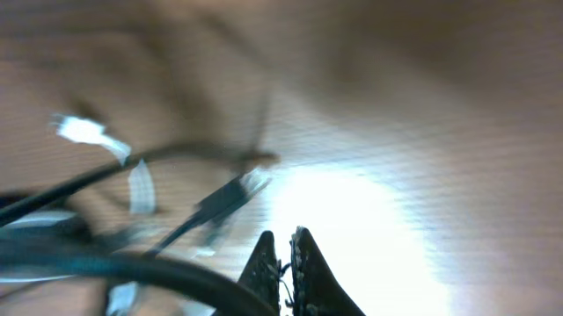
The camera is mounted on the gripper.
- depth reading for the point at 510,220: 14.1cm
- the point at 173,226 → the point at 429,218 length: 16.0cm
- further back: the point at 173,226 or the point at 354,46: The point at 173,226
- the point at 115,208 z distance from camera: 20.5cm
- more distant of the point at 34,63 / the point at 429,218: The point at 34,63
- sensor-to-point at 174,81 distance: 16.8cm
- Euclidean the point at 115,208–the point at 174,81: 10.6cm
